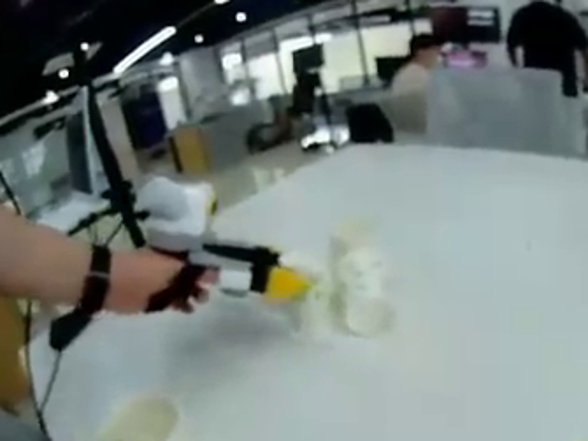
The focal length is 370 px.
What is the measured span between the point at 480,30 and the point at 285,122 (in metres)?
3.567

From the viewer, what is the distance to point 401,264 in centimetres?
50.8

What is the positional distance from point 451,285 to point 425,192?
14.19 inches

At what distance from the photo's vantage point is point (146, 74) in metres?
5.305

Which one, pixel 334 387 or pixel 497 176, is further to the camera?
pixel 497 176

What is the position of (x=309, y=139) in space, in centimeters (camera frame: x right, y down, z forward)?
(21.7, -122.1, 552.9)

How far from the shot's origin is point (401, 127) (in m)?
2.311

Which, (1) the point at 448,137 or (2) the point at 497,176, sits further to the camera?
(1) the point at 448,137

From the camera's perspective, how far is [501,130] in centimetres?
98.7

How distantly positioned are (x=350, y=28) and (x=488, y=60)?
123.52 inches

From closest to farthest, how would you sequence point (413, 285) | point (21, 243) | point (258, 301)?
point (21, 243), point (413, 285), point (258, 301)

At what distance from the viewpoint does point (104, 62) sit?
5196mm

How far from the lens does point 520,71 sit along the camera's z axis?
0.899m

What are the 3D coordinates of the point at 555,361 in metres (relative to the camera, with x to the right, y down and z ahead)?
(0.252, 0.127, 0.276)

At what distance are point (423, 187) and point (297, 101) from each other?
4870 millimetres

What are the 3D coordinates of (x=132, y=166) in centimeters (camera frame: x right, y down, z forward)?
(-259.0, -95.3, 557.8)

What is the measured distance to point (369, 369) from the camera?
0.339m

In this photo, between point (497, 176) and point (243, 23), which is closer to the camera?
point (497, 176)

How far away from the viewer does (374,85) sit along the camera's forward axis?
17.127 ft

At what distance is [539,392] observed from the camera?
9.85 inches

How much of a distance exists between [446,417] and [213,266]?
264 millimetres

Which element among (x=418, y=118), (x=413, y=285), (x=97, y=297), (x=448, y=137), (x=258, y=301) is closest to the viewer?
(x=97, y=297)

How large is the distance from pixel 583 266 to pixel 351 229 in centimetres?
33.1
